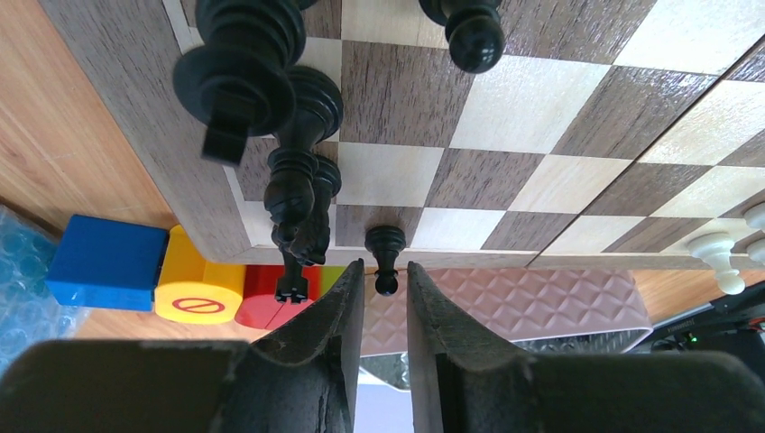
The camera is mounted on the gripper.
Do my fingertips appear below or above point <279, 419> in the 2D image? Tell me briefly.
The fingertips appear above point <279, 419> in the 2D image.
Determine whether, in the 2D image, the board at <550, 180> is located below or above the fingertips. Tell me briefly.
In the 2D image, the board at <550, 180> is above the fingertips.
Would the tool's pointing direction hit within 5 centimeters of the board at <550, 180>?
No
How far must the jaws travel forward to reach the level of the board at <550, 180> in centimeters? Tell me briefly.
0.7 centimeters forward.
